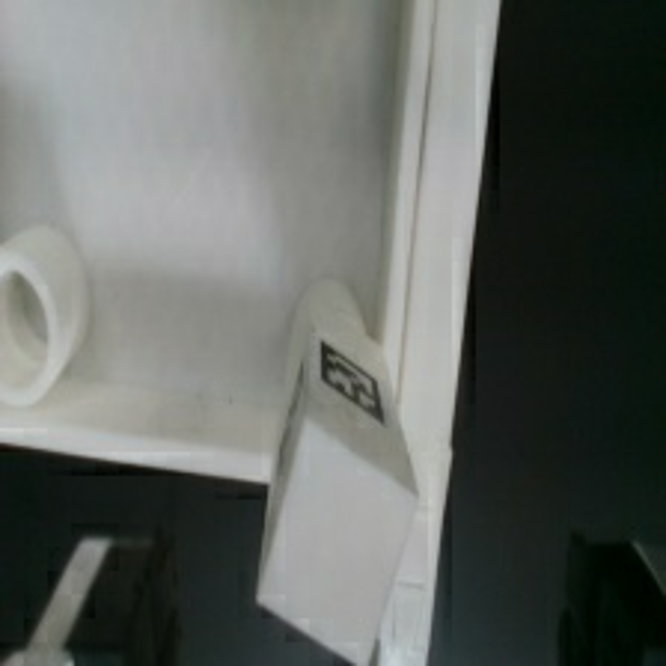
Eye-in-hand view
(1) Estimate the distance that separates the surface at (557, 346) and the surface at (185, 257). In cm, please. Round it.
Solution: 16
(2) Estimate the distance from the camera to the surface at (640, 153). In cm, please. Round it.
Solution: 19
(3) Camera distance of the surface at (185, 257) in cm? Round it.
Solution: 19
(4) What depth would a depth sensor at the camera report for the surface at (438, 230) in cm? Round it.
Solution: 17
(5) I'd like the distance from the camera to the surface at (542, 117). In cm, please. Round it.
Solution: 19
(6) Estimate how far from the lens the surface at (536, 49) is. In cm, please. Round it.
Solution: 18
